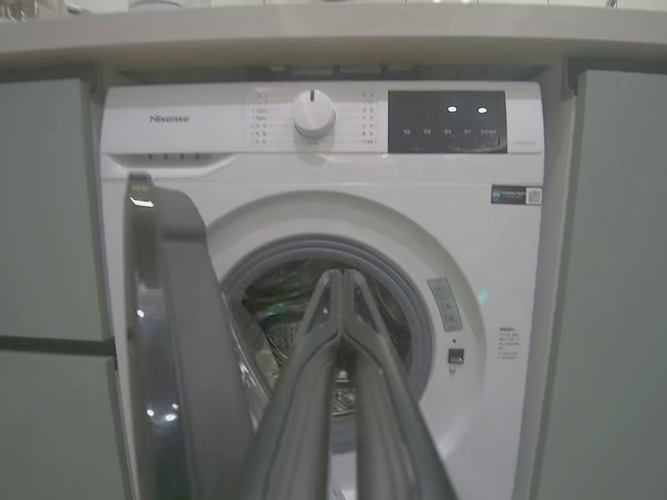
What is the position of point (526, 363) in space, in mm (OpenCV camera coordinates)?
(254, 150, 438)

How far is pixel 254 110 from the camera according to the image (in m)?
0.431

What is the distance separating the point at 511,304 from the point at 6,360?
2.454 feet

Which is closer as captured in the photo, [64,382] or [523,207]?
[523,207]

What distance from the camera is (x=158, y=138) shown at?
45.0cm

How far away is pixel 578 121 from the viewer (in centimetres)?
40.1

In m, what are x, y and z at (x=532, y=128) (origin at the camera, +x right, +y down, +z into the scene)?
(0.245, -0.150, 0.400)

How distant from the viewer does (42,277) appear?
498 mm

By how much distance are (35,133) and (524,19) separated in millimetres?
638

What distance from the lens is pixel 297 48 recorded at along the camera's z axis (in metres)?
0.412

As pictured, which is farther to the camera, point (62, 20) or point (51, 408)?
point (51, 408)

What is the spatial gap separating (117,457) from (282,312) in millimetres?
354

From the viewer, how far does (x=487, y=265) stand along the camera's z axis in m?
0.427

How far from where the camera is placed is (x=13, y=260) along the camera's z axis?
499 mm

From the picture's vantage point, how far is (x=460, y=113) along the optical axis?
409mm

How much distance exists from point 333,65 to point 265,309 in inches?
13.67

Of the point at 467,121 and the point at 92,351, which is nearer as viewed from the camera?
the point at 467,121
